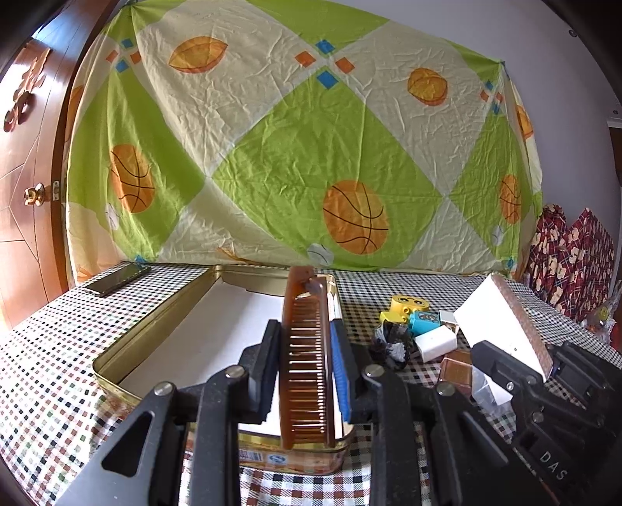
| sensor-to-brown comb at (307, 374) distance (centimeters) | 10 |
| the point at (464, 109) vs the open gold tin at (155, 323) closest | open gold tin at (155, 323) |
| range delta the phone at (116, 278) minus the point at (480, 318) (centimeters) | 25 |
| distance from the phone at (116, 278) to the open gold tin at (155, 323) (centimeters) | 27 |
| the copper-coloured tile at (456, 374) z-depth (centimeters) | 19 |
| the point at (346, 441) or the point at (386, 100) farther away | point at (386, 100) |
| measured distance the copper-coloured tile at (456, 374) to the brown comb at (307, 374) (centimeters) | 19 |
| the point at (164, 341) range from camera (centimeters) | 22 |
